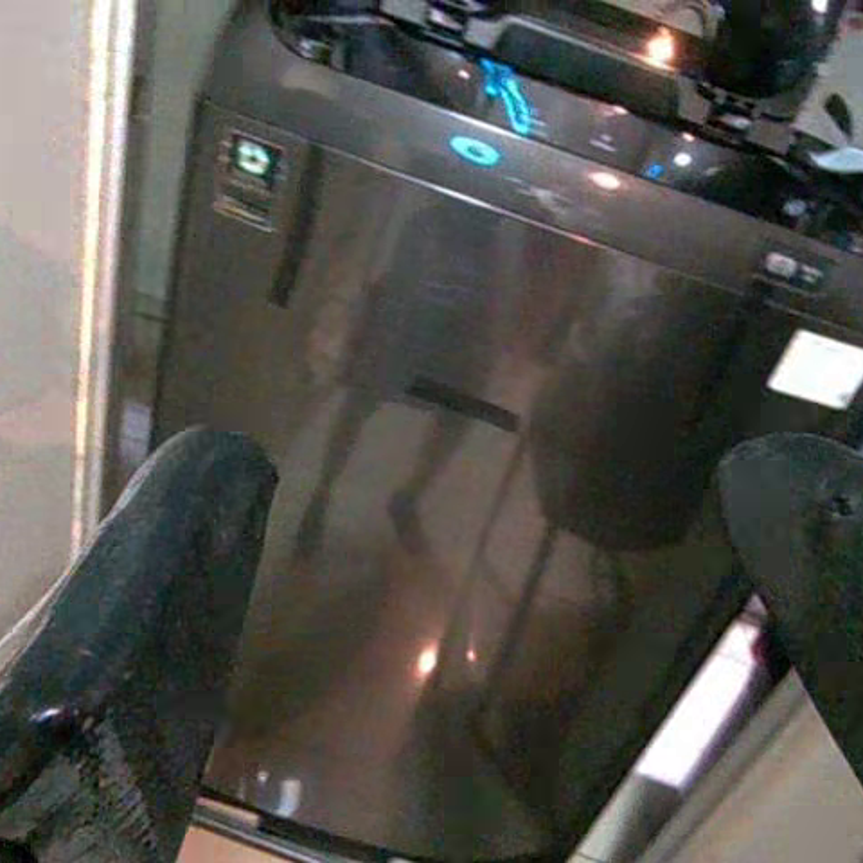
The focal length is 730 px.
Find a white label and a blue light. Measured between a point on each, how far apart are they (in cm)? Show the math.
White label: at (822, 369), depth ≈ 49.4 cm
Blue light: at (473, 151), depth ≈ 46.7 cm
Difference in the image plane ≈ 27.8 cm
Depth difference = 49.4 - 46.7 = 2.7 cm
Distance = √(difference in the image plane² + depth difference²) = √(27.8² + 2.7²) = 27.9 cm
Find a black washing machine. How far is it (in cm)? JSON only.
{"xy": [509, 268], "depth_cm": 49.1}
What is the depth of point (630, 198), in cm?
47.0
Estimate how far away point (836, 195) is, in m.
0.607
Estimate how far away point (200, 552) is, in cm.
7.3
